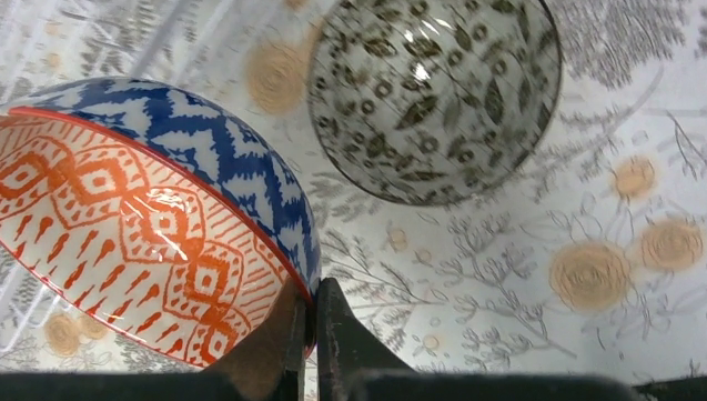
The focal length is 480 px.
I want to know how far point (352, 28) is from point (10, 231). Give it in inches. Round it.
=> approx. 7 in
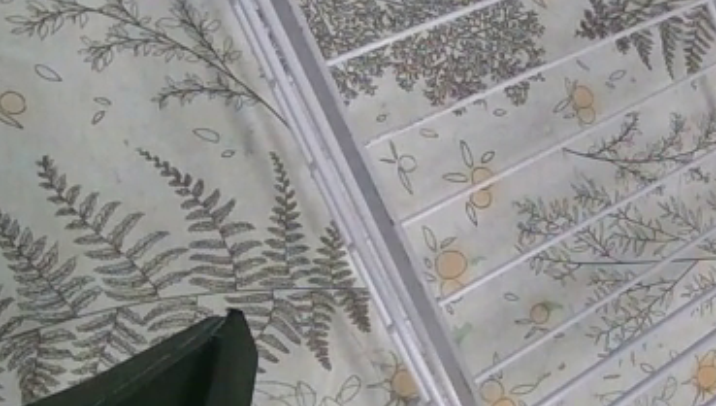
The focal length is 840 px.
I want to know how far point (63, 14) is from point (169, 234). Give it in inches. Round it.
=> approx. 3 in
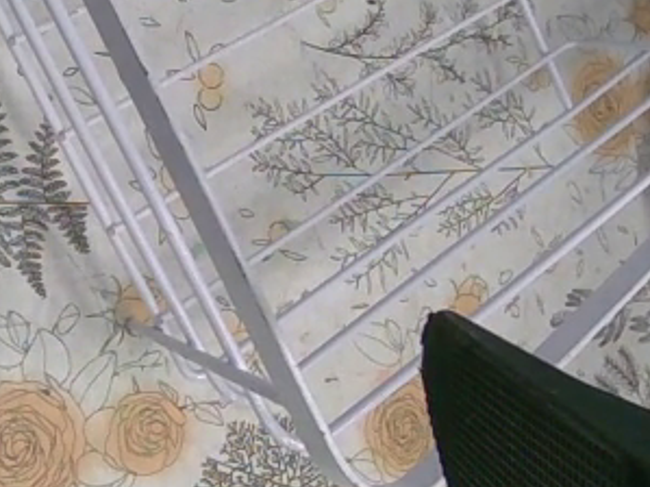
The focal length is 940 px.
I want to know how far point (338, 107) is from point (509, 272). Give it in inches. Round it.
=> approx. 4 in
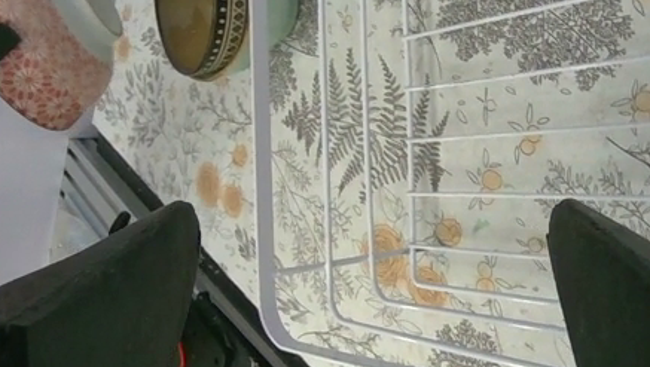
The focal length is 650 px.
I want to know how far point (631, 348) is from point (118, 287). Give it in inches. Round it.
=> approx. 3 in
